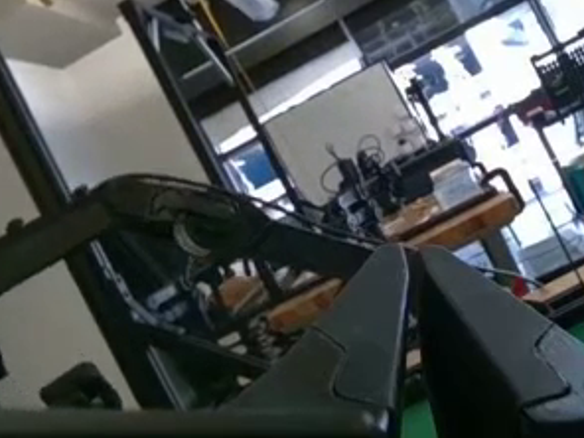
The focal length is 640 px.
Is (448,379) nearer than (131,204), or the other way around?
(448,379)

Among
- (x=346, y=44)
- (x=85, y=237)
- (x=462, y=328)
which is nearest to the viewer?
(x=462, y=328)

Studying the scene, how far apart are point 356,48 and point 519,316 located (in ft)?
13.787

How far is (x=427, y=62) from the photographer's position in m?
3.998

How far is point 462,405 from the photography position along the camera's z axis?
8.0 centimetres

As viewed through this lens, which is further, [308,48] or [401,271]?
[308,48]

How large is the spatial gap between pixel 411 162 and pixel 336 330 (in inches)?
114.23

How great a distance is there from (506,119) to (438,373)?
157.30 inches

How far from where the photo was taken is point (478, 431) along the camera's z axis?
0.075 meters

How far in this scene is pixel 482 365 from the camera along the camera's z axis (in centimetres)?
7.1

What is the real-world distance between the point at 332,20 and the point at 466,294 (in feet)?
13.880

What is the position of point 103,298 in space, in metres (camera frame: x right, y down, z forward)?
(-0.252, 0.107, 0.915)

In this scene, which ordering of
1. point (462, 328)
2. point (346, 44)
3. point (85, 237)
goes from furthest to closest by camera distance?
point (346, 44) → point (85, 237) → point (462, 328)

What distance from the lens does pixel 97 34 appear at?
384.2 centimetres

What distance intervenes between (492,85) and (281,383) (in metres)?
4.130

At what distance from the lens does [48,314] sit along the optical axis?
332.2 centimetres

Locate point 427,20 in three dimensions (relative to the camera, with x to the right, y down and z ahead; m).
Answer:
(0.873, -1.277, 3.990)

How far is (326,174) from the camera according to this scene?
310.8cm

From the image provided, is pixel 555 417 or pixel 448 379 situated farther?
pixel 448 379

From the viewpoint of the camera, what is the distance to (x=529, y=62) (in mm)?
3763

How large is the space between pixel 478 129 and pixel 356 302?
3997mm

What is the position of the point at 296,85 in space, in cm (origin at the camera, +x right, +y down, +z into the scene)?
(4.2, -87.8, 420.0)

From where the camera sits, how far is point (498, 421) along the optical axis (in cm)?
6.7
